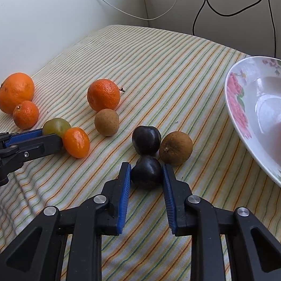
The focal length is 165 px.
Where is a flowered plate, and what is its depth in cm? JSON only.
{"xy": [250, 107], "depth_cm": 13.6}
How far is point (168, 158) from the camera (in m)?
0.121
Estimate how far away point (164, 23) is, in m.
0.458
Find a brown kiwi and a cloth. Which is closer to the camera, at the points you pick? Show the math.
Brown kiwi: at (175, 147), depth ≈ 11.8 cm
Cloth: at (196, 70), depth ≈ 20.0 cm
Depths: 11.8 < 20.0
Answer: brown kiwi
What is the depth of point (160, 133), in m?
0.151
